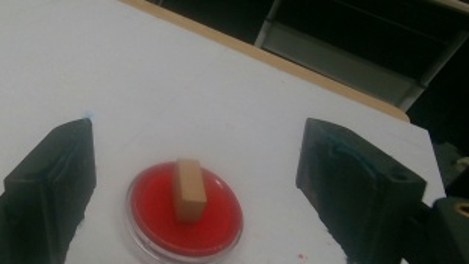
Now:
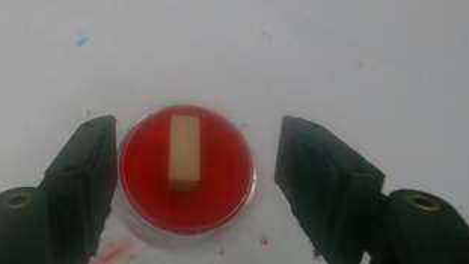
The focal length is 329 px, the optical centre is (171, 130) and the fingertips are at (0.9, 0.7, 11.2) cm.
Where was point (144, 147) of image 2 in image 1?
[150, 188]
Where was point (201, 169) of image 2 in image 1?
[206, 197]
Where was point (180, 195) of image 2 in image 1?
[187, 224]
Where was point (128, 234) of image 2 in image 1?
out of view
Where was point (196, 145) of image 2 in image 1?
[201, 177]
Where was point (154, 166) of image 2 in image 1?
[160, 203]
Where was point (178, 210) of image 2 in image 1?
[186, 236]
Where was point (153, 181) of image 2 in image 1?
[162, 213]
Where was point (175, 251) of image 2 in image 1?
out of view
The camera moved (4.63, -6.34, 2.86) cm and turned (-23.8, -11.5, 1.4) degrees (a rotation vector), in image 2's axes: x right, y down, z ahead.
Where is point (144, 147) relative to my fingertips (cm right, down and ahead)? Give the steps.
Match in image 1: (150, 188)
Lens distortion: small
Without the rotation = (150, 188) rotated by (23.8, 11.5, -1.4) degrees = (217, 48)
Parallax in y = 48 - 147 = -99 px
Pixels from centre = 48 - 130 = -82 px
Depth = (focal length * move down - pixels from centre * move ahead) / parallax = (329 * (-6.34) - (-82) * 2.86) / (-99) = (-2085.86 - (-234.52)) / (-99) = -1851.34 / (-99) = 18.7 cm
Right of the camera = (x - centre x) * depth / focal length = (144 - 171) * 18.7 / 329 = -1.5 cm
Down from the camera = (y - centre y) * depth / focal length = (147 - 130) * 18.7 / 329 = 1.0 cm
Offset = (right, down, depth) - fingertips = (-1.5, 1.0, 18.7) - (0.9, 0.7, 11.2) = (-2.4, 0.3, 7.5) cm
Is that point where the fingertips would close? no
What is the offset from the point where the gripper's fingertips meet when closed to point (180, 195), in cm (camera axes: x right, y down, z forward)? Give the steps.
Match in image 1: (187, 224)
Lens distortion: small
Without the rotation = (187, 224) rotated by (23.8, 11.5, -1.4) degrees = (255, 84)
Parallax in y = 84 - 195 = -111 px
Pixels from centre = 84 - 130 = -46 px
Depth = (focal length * move down - pixels from centre * move ahead) / parallax = (329 * (-6.34) - (-46) * 2.86) / (-111) = (-2085.86 - (-131.56)) / (-111) = -1954.3 / (-111) = 17.6 cm
Right of the camera = (x - centre x) * depth / focal length = (180 - 171) * 17.6 / 329 = 0.5 cm
Down from the camera = (y - centre y) * depth / focal length = (195 - 130) * 17.6 / 329 = 3.5 cm
Offset = (right, down, depth) - fingertips = (0.5, 3.5, 17.6) - (0.9, 0.7, 11.2) = (-0.4, 2.8, 6.4) cm
Is that point where the fingertips would close? no
